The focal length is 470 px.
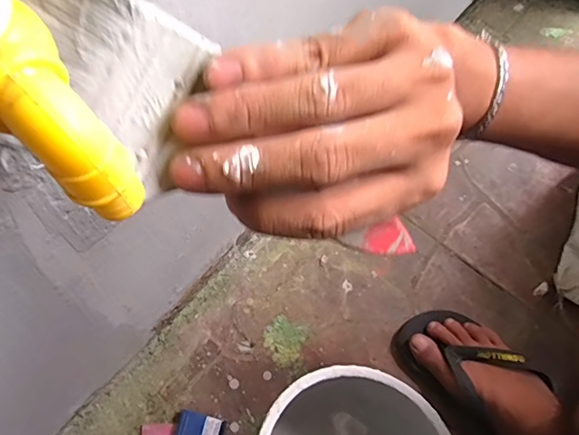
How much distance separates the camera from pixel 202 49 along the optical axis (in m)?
0.156

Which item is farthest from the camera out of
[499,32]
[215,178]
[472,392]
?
[499,32]

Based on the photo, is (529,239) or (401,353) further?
(529,239)

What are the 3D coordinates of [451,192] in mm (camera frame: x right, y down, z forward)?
(232, -36, 699)

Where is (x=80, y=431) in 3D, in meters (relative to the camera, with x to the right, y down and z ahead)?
(-0.245, 0.250, 0.524)

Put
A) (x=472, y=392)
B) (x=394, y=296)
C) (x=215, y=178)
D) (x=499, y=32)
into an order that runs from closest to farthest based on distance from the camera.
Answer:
(x=215, y=178) → (x=472, y=392) → (x=394, y=296) → (x=499, y=32)

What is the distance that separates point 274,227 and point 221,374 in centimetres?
44.6

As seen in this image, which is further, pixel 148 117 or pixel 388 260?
pixel 388 260

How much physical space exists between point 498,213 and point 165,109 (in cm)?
62.9

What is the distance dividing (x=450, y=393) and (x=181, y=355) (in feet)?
1.060

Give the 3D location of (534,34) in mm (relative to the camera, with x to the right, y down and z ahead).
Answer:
(406, -305, 826)

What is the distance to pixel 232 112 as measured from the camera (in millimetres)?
151

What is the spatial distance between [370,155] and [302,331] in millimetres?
473

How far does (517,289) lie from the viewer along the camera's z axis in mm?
642

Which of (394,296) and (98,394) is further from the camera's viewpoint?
(394,296)

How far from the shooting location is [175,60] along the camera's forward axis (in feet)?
0.503

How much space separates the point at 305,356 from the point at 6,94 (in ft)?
1.738

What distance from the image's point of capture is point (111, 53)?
0.147 m

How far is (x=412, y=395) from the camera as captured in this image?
0.308 metres

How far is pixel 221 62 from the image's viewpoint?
151 mm

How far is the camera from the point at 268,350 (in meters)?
0.584

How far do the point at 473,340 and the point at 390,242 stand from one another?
44.2 centimetres

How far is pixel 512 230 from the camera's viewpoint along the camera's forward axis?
0.679m
